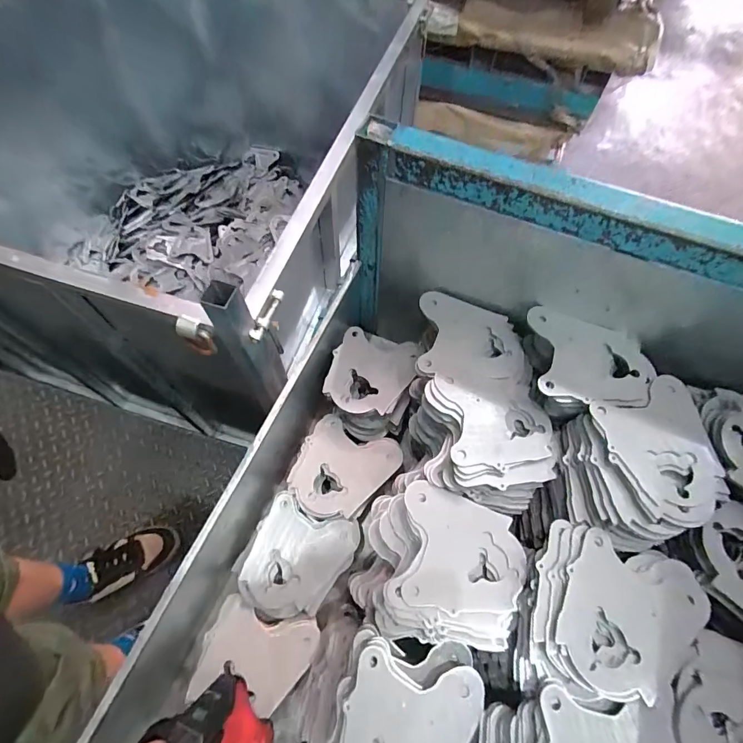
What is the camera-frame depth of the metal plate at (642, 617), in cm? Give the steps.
Edges: (664, 554), (601, 695)
Actual size across the line of sight: about 16.0 cm
Apparent size = sqrt((664 - 601)^2 + (695 - 554)^2) = 154 px
Focal length: about 400 px
Distance from the camera = focal length * actual size / apparent size = 400 * 16.0 / 154 = 41.6 cm
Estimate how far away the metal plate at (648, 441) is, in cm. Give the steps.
Edges: (660, 375), (714, 500)
Actual size across the line of sight: about 16.2 cm
Apparent size = sqrt((714 - 660)^2 + (500 - 375)^2) = 136 px
Distance from the camera = focal length * actual size / apparent size = 400 * 16.2 / 136 = 47.6 cm
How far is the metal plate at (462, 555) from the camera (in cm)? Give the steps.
Edges: (456, 495), (457, 613)
Actual size across the line of sight: about 13.4 cm
Apparent size = sqrt((457 - 456)^2 + (613 - 495)^2) = 118 px
Distance from the camera = focal length * actual size / apparent size = 400 * 13.4 / 118 = 45.4 cm
